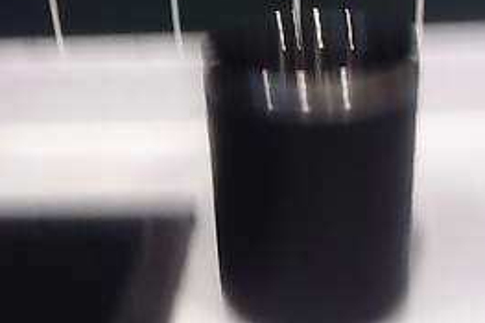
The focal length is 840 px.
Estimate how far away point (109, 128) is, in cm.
56.0
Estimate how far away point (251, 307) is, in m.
0.351
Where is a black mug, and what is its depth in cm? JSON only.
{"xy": [312, 98], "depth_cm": 29.4}
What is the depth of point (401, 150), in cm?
32.0
